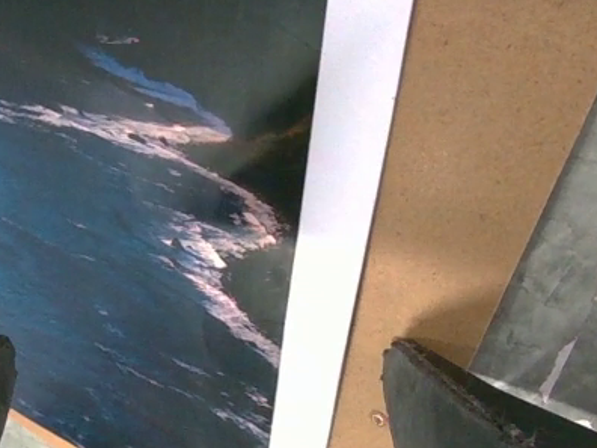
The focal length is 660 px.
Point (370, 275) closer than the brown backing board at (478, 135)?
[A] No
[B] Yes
A
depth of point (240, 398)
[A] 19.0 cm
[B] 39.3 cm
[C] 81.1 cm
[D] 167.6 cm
A
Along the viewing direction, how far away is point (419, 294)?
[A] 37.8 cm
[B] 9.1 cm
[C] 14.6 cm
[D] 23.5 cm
C
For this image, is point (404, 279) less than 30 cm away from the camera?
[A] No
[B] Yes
B
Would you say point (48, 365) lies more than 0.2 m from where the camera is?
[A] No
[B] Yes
B
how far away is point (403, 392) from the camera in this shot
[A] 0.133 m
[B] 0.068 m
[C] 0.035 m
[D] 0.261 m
A
